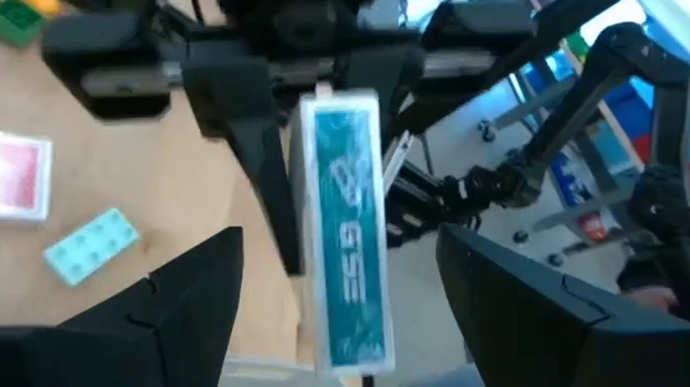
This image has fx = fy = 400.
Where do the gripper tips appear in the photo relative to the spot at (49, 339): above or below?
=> above
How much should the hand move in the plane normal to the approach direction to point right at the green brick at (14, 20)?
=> left 25.4 centimetres, up 5.8 centimetres
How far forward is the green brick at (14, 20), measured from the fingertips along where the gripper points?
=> about 26.0 centimetres
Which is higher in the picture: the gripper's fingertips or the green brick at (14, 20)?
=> the green brick at (14, 20)
